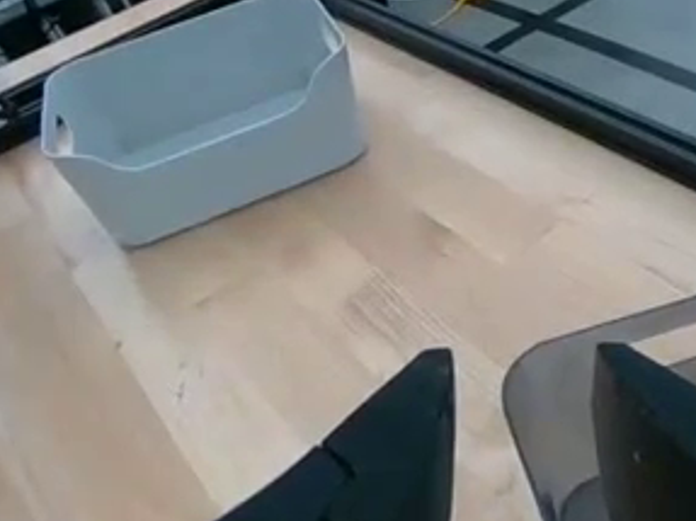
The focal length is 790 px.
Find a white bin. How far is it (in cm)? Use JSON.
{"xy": [202, 117], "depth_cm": 60.2}
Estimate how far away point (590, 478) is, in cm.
31.9
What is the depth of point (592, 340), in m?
0.280
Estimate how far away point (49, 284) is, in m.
0.501
